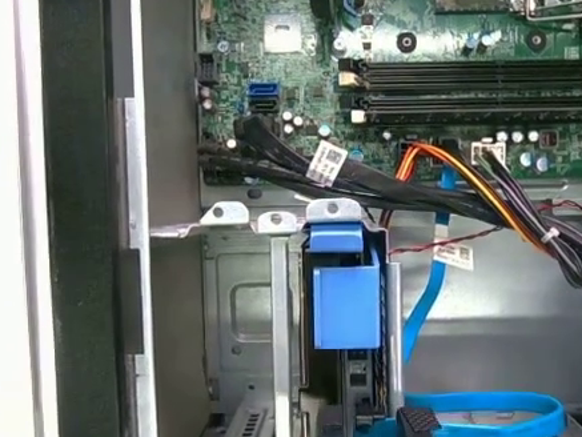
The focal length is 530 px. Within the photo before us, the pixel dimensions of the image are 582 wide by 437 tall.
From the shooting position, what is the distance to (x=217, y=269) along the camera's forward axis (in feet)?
1.07

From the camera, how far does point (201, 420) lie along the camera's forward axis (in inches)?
11.87

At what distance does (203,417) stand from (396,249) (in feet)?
0.49

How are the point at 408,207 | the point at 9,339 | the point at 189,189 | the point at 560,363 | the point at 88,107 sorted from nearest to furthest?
the point at 88,107 → the point at 408,207 → the point at 189,189 → the point at 560,363 → the point at 9,339

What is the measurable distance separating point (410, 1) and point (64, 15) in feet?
0.68

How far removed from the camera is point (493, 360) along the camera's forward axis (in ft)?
1.04

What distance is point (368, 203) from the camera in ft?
0.82

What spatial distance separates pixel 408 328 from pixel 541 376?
123mm

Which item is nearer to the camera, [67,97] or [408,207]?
[67,97]

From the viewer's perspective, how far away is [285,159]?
249mm

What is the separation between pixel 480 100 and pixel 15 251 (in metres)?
0.30

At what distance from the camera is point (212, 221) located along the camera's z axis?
0.17m

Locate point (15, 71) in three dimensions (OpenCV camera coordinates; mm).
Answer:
(-169, -91, 341)

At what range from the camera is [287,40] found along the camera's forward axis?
1.006ft

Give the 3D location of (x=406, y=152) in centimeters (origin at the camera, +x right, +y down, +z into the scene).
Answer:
(6.0, -3.4, 27.2)

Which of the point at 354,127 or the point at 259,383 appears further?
the point at 259,383

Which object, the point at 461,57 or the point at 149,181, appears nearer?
the point at 149,181

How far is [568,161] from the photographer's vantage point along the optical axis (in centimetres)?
29.5

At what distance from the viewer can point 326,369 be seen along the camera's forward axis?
173 mm

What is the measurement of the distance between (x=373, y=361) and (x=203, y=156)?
6.81 inches

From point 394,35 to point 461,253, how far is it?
0.436 ft

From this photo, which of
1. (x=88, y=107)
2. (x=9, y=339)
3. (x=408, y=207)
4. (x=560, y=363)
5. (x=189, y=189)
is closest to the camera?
(x=88, y=107)

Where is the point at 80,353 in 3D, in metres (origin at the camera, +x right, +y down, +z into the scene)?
(-0.060, 0.039, 0.157)
